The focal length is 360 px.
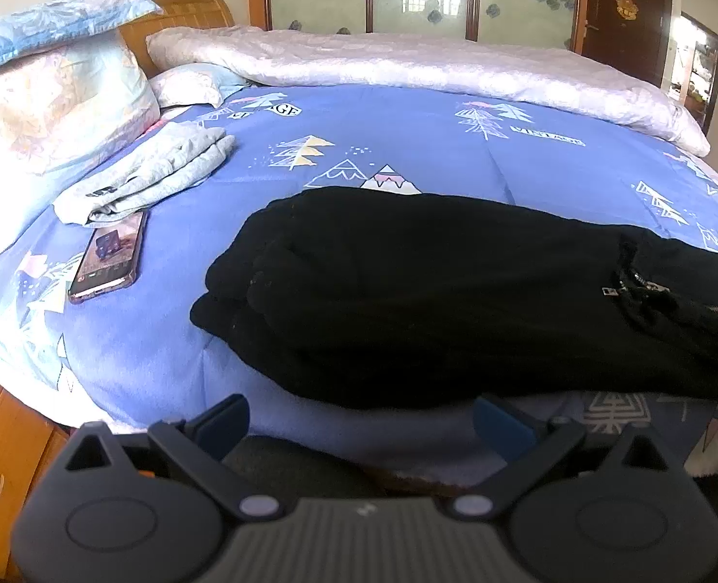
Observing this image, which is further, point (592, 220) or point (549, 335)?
point (592, 220)

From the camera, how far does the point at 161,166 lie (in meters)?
0.39

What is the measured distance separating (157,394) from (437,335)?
190 mm

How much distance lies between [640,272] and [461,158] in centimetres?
30.5

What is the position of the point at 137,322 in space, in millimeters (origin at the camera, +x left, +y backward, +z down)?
(176, -248, 22)

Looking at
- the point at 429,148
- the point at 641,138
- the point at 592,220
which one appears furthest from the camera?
the point at 641,138

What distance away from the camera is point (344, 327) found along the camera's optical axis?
0.580 feet

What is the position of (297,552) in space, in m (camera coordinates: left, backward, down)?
(0.010, -0.045, 0.040)

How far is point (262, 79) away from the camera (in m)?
0.96

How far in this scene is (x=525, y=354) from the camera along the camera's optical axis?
0.18m

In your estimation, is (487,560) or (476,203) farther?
(476,203)

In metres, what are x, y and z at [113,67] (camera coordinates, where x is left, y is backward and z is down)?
(0.566, -0.565, -0.528)

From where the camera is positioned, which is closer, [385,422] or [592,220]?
[385,422]

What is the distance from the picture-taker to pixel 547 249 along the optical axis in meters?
0.26

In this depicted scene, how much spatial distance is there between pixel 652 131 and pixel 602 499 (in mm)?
1226

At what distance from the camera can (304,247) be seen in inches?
8.76

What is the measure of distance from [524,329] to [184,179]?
422 millimetres

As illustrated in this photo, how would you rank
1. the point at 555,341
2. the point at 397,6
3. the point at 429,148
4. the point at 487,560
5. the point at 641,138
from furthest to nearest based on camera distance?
the point at 397,6 → the point at 641,138 → the point at 429,148 → the point at 555,341 → the point at 487,560

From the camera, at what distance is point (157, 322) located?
0.810 ft

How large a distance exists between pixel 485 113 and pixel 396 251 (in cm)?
60.5

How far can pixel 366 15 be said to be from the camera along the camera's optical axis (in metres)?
1.95

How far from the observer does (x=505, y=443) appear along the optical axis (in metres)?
0.10

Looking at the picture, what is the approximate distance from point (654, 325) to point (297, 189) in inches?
14.98
